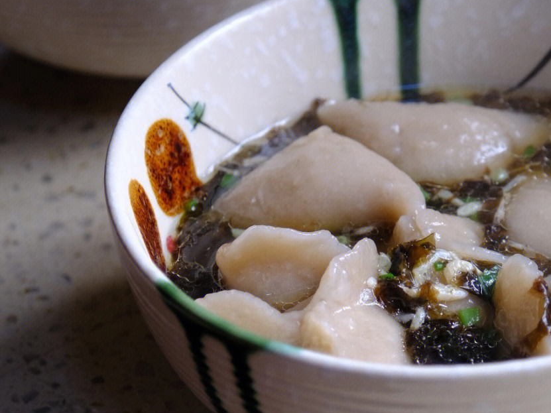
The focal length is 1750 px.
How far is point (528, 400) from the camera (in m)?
0.398
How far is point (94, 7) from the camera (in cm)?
56.2
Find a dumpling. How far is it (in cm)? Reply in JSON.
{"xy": [436, 136], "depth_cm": 51.8}
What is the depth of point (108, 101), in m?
0.632
